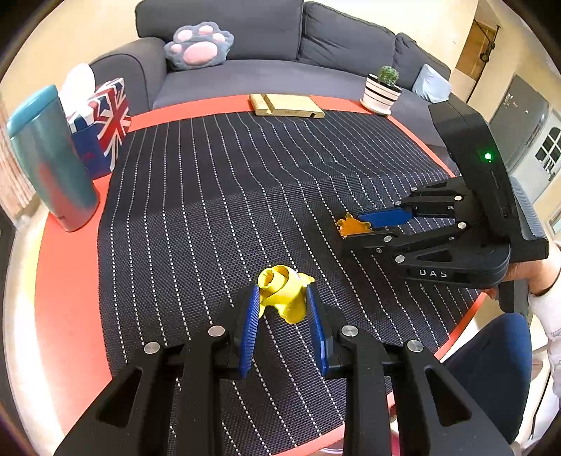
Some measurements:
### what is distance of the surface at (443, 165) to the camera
Close to 370 mm.

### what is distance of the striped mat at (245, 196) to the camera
Close to 206 mm.

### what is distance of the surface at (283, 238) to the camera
Close to 196 mm.

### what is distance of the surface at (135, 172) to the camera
Close to 213 mm.

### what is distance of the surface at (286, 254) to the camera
Close to 188 mm.

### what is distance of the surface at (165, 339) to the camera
Close to 131 mm.

